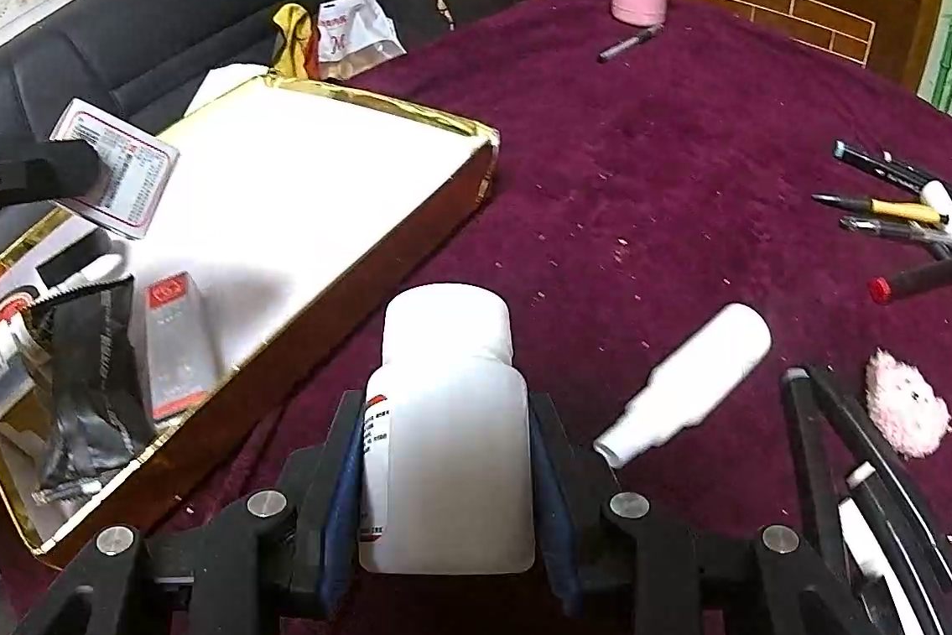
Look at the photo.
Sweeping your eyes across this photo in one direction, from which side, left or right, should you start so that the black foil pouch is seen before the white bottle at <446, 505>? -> left
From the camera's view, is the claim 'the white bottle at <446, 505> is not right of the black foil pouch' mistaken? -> yes
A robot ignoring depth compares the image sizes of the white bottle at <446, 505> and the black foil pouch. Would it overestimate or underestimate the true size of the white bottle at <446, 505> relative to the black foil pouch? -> overestimate
